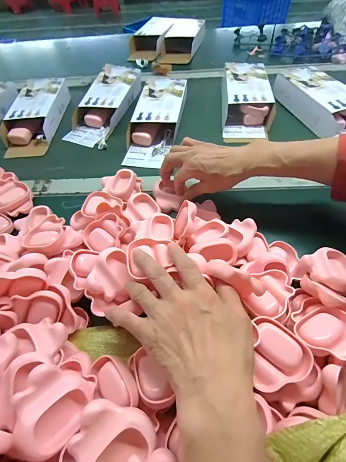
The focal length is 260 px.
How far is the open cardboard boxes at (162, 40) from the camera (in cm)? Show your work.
Edges: (129, 41), (202, 41)
Physical size ≈ 23.9 cm
Size in the image = 202 - 129 = 73 px
Depth = focal length * physical size / size in the image = 260 * 23.9 / 73 = 85.1 cm
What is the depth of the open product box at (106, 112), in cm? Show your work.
Edges: (127, 68), (80, 145)
Physical size ≈ 22.0 cm
Size in the image = sqrt((127 - 80)^2 + (145 - 68)^2) = 90 px
Depth = focal length * physical size / size in the image = 260 * 22.0 / 90 = 63.6 cm
